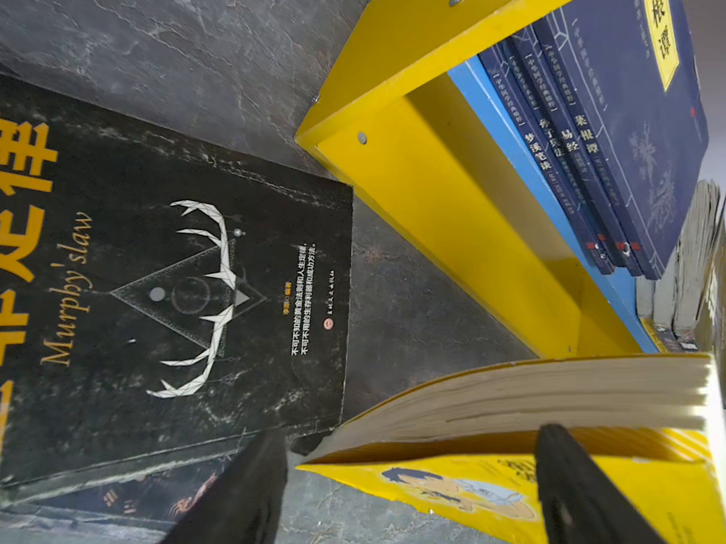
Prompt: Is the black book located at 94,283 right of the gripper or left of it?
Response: Easy: left.

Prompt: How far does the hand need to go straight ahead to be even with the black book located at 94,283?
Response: The black book located at 94,283: 2.9 inches.

